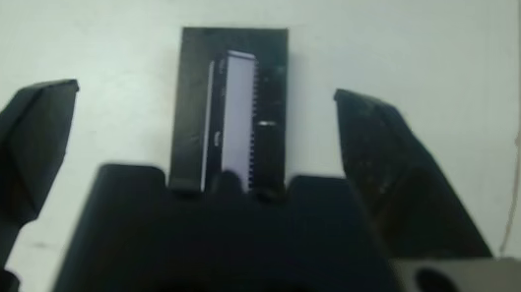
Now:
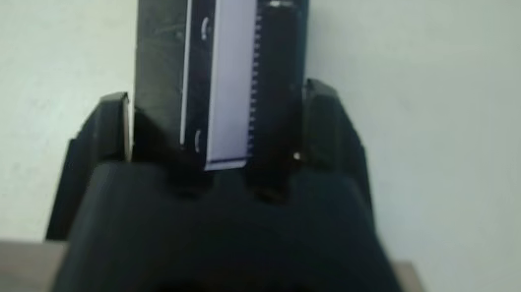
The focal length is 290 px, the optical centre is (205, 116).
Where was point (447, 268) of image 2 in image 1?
[371, 26]
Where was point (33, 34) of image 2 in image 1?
out of view
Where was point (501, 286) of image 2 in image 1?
[409, 29]
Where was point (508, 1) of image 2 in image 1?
out of view
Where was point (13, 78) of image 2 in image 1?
out of view
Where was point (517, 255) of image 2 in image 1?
[419, 9]
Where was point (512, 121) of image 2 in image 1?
out of view
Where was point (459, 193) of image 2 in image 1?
out of view
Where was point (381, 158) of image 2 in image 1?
out of view
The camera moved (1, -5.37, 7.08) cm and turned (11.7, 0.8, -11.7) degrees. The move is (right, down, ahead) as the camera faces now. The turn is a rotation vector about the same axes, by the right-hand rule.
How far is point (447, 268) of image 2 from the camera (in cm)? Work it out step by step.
Match in image 1: (371, 26)
Lens distortion: small
Without the rotation = (371, 26) rotated by (-11.7, -0.8, 11.7) degrees = (369, 121)
Disparity in y = 121 − 268 = -147 px
Pixels from centre = 121 − 116 = 5 px
Depth = (focal length × move down − pixels from centre × move ahead) ÷ disparity = (290 × (-5.37) − 5 × 7.08) ÷ (-147) = (-1557.3 − 35.4) ÷ (-147) = -1592.7 ÷ (-147) = 10.8 cm
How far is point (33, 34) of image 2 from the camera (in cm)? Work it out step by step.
Match in image 1: out of view, so can't triangulate
Estimated depth ≈ 16.4 cm
